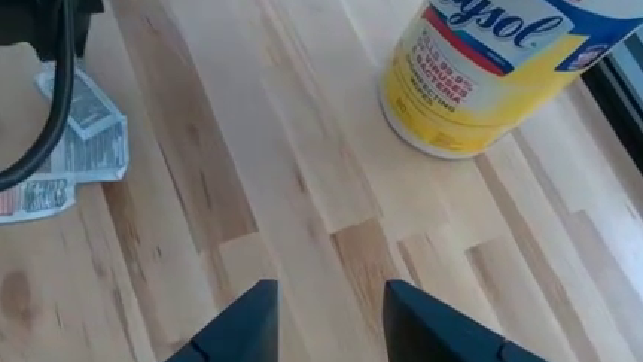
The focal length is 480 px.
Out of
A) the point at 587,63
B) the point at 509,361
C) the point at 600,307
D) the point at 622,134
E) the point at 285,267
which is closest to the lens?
the point at 509,361

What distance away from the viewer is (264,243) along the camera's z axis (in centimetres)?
32.0

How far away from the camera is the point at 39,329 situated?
0.267 m

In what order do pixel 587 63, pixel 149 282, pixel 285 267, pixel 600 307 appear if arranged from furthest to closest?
pixel 600 307 → pixel 285 267 → pixel 149 282 → pixel 587 63

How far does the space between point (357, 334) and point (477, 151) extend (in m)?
0.161

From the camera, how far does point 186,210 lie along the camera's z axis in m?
0.316

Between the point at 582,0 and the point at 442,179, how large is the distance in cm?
16.6

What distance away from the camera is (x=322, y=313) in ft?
1.020

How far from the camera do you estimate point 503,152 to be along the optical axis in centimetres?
39.3

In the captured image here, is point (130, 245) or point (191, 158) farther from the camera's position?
point (191, 158)

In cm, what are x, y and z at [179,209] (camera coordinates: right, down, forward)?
(-9.5, 1.9, 31.5)

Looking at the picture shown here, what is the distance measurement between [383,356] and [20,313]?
0.225 metres

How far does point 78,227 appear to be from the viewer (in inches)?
11.60

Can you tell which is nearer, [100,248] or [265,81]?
[100,248]

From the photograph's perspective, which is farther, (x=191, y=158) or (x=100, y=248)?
(x=191, y=158)

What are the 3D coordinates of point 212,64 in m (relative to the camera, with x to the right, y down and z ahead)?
(-0.083, -0.086, 0.363)

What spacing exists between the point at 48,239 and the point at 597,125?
435 mm

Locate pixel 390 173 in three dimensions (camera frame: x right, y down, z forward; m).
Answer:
(0.050, -0.005, 0.362)

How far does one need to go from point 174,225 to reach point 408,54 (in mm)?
190

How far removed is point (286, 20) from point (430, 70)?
0.141 metres

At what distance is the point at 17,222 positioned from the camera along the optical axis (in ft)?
0.940

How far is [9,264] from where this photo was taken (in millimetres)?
277

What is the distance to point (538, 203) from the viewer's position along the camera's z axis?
38.2 centimetres
